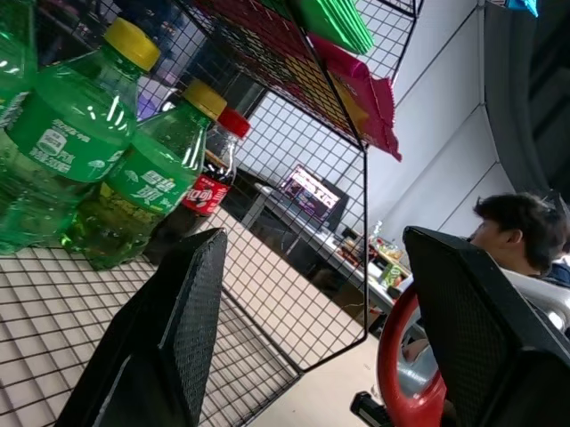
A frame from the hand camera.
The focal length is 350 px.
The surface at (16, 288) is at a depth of 20 centimetres.
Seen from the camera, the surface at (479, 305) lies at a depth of 6 centimetres.
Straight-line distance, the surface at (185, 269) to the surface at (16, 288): 19 centimetres.
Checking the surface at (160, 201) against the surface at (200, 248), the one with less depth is the surface at (200, 248).
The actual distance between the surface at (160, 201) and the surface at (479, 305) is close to 24 centimetres.
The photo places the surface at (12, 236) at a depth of 22 centimetres.
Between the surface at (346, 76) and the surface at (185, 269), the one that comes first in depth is the surface at (185, 269).
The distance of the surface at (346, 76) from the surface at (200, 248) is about 14 centimetres.
